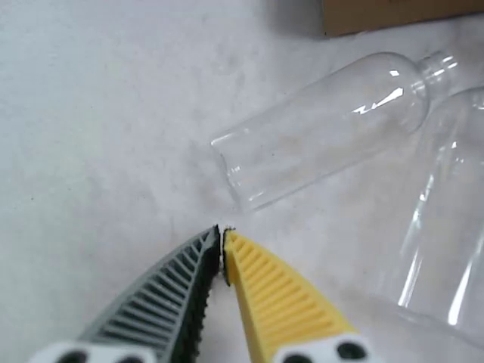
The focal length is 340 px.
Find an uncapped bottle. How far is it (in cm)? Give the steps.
Location: (325, 132)
Edges: (226, 176), (475, 52)
Size in pixels = √((475 - 226)² + (176 - 52)²) = 278 px
True size ≈ 13.6 cm
Distance from the camera = focal length · true size / size in pixels = 340 · 13.6 / 278 = 16.6 cm
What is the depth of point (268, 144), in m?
0.180
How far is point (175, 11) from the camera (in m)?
0.236
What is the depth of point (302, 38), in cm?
19.7
